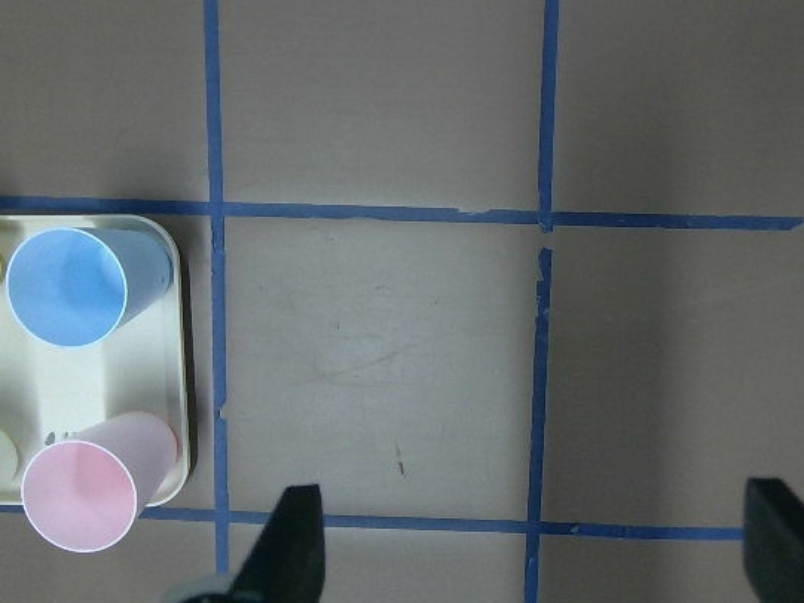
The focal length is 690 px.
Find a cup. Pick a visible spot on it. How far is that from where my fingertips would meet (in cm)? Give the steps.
Where the fingertips would meet: pixel (530, 496), depth ~ 16.0 cm
Cup: pixel (88, 484), depth ~ 47.5 cm
Ahead = object depth - fingertip depth = 47.5 - 16.0 = 31.5 cm
Right of the fingertips ~ -28.1 cm
Down from the fingertips ~ 10.5 cm
Distance = sqrt(ahead**2 + right**2 + down**2) = sqrt(31.5**2 + (-28.1)**2 + 10.5**2) = 43.5 cm
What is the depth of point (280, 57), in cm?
48.8
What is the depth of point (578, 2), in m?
0.479
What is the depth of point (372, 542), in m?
0.536
